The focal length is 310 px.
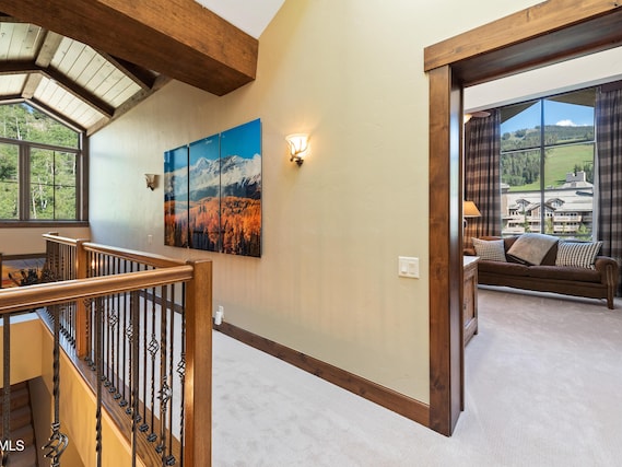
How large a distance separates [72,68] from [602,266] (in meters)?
8.37

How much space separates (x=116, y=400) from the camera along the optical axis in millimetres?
1909

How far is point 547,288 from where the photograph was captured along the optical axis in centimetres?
480

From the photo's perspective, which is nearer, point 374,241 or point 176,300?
point 374,241

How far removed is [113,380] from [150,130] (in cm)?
386

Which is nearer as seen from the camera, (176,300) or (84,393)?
(84,393)

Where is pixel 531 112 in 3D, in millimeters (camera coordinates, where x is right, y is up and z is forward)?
(4200, 2321, 6160)

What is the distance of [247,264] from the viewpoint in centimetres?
320

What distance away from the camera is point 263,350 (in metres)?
2.94

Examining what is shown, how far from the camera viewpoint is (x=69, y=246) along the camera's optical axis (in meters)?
2.72

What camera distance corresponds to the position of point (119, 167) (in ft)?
17.8

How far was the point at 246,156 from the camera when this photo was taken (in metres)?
3.12

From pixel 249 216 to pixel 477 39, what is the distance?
2.22 metres

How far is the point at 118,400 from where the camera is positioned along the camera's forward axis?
187 cm

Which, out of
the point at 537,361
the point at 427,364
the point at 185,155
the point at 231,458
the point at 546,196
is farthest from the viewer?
the point at 546,196

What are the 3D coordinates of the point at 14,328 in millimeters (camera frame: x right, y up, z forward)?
(-3188, -1022, 3163)

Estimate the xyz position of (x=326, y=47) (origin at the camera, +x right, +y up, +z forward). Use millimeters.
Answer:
(113, 1458, 2441)

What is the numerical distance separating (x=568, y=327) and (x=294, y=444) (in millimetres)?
3481

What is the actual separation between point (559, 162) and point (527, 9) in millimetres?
5476

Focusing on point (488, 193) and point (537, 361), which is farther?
point (488, 193)

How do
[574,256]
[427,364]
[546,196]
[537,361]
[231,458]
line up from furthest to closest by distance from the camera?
[546,196]
[574,256]
[537,361]
[427,364]
[231,458]

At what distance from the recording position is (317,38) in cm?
250

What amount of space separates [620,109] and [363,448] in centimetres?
636
